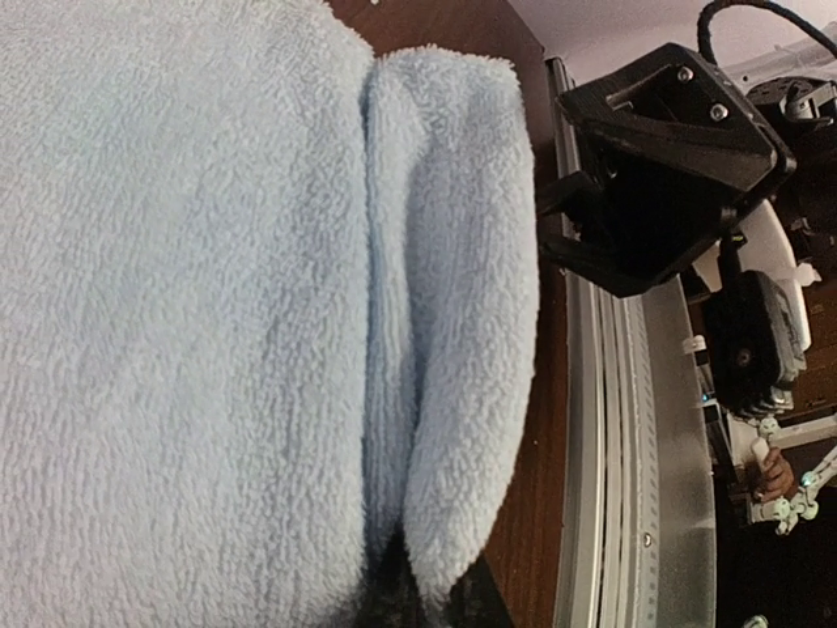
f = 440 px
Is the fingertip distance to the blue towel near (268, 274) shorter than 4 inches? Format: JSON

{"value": true}

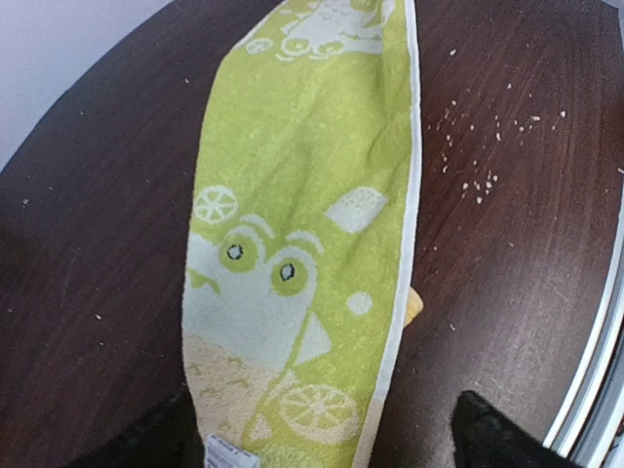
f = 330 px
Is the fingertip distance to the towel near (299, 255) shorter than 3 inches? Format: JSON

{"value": false}

